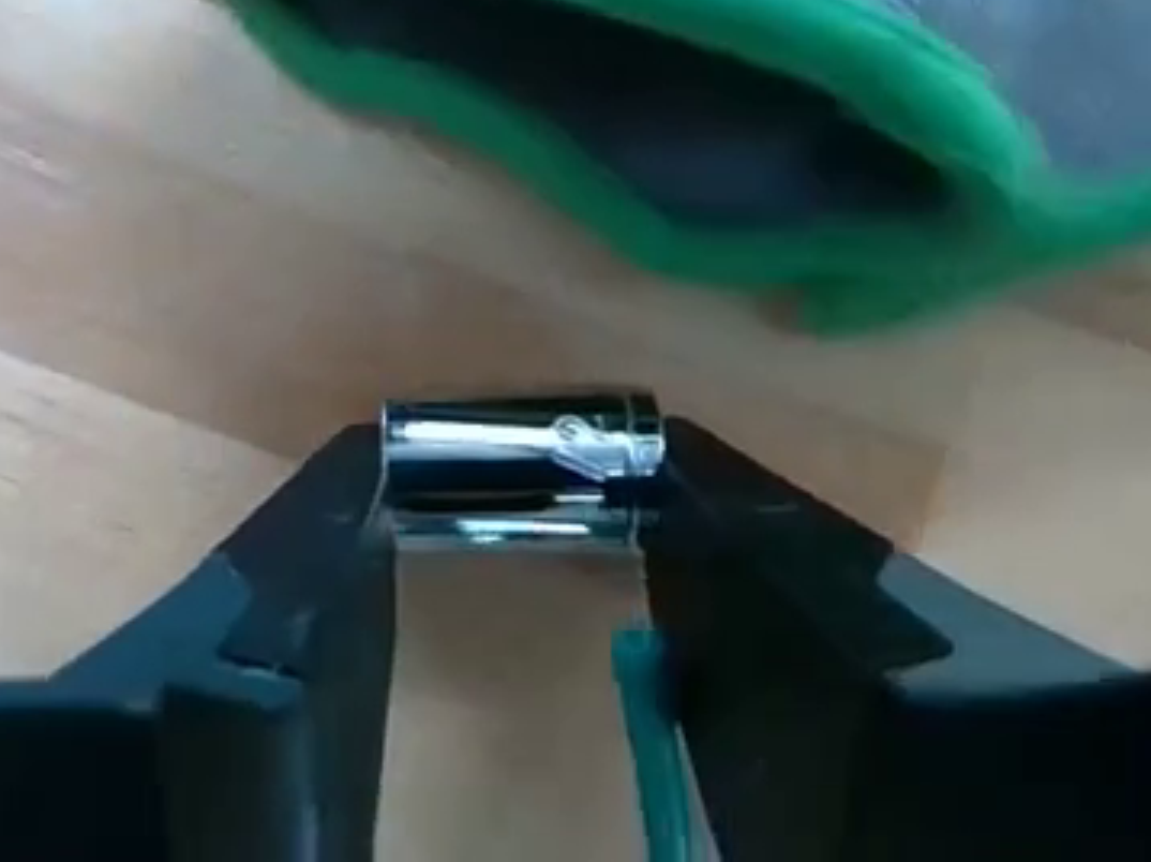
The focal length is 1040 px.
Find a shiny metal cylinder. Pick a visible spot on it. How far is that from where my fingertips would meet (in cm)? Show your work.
Where the fingertips would meet: at (525, 462), depth ≈ 10.9 cm
Shiny metal cylinder: at (516, 471), depth ≈ 9.7 cm
Ahead = object depth - fingertip depth = 9.7 - 10.9 = -1.2 cm
Right of the fingertips ≈ -0.2 cm
Down from the fingertips ≈ -0.1 cm
Distance = √(ahead² + right² + down²) = √((-1.2)² + (-0.2)² + (-0.1)²) = 1.2 cm
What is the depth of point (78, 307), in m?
0.112
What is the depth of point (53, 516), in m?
0.110
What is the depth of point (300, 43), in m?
0.108
